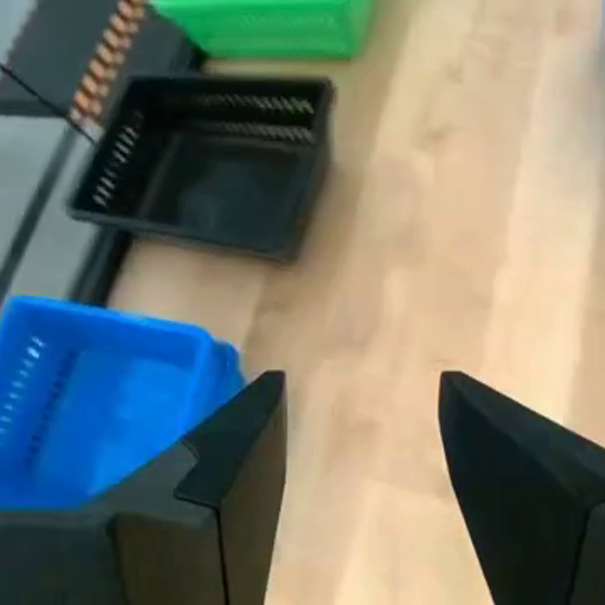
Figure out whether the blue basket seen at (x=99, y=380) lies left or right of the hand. left
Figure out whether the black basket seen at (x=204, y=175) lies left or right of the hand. left
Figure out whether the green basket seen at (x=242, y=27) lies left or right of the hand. left
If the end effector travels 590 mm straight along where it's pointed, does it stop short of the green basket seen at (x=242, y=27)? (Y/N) N
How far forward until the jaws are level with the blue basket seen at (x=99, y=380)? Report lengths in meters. 0.218
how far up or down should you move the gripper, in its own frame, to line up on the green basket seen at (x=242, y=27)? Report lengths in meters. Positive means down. -0.111
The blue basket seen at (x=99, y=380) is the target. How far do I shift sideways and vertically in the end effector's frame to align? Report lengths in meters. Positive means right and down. [-0.149, 0.109]
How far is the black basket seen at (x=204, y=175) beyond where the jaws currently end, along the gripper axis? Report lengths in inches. 11.8
